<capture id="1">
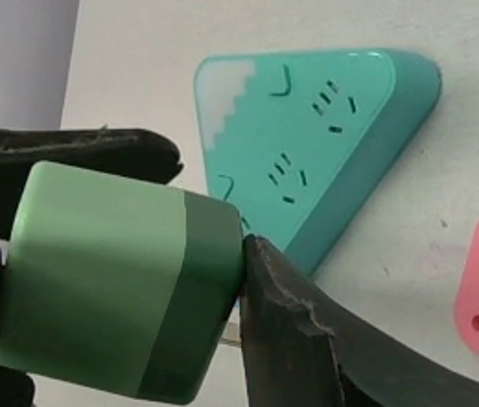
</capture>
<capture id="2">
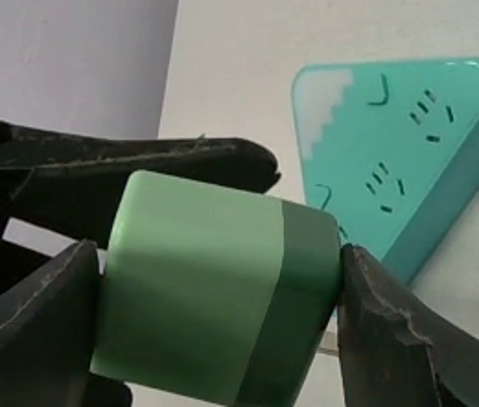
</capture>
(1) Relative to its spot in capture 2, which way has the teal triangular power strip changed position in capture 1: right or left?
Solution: left
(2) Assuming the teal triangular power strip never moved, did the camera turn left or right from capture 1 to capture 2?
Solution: left
